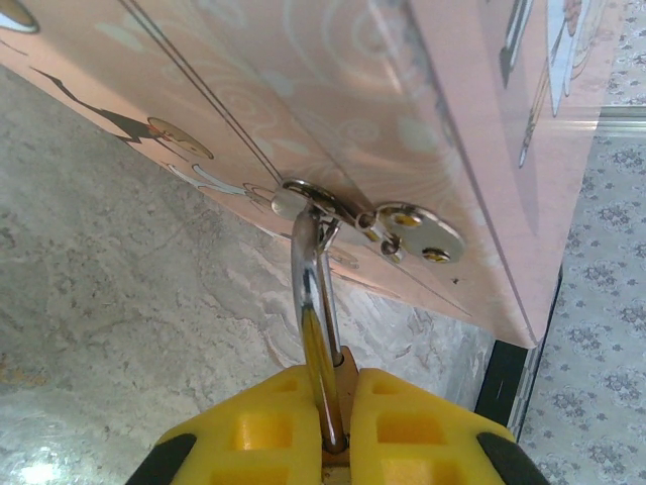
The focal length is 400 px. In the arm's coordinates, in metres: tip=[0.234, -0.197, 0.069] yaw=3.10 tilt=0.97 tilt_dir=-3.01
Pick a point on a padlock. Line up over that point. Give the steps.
Padlock: at (344, 389)
Going straight down, the gripper lands at: (187, 324)
Error right in the image ≈ -0.009 m, after correcting for the viewing angle (in raw pixels, the point is right of the landing spot)
Error up in the image ≈ 0.012 m, after correcting for the viewing angle (in raw pixels, the point is below the landing spot)
Image right, in the arm's axes = (cos(yaw), sin(yaw)) = (cos(3.10), sin(3.10)) = (-0.999, 0.042)
Image up, in the arm's axes = (-sin(yaw), cos(yaw)) = (-0.042, -0.999)
Move = error right × image right + error up × image up = -0.009 × (-0.999, 0.042) + 0.012 × (-0.042, -0.999) = (0.008, -0.012) m
Target = tip + move = (0.234, -0.197) + (0.008, -0.012) = (0.242, -0.209) m
Length of the move = √(0.008² + (-0.012)²) = 0.014 m
Lined up to begin with (within 0.02 m)? 0.014 < 0.02, so yes
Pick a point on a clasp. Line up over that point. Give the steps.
Clasp: at (404, 227)
Going straight down, the gripper lands at: (187, 324)
Error right in the image ≈ -0.002 m
Error up in the image ≈ 0.043 m
Image right, in the arm's axes = (cos(yaw), sin(yaw)) = (cos(3.10), sin(3.10)) = (-0.999, 0.042)
Image up, in the arm's axes = (-sin(yaw), cos(yaw)) = (-0.042, -0.999)
Move = error right × image right + error up × image up = -0.002 × (-0.999, 0.042) + 0.043 × (-0.042, -0.999) = (0.000, -0.043) m
Target = tip + move = (0.234, -0.197) + (0.000, -0.043) = (0.234, -0.240) m
Length of the move = √(0.000² + (-0.043)²) = 0.043 m
Lined up to begin with (within 0.02 m)? 0.043 ≥ 0.02, so no
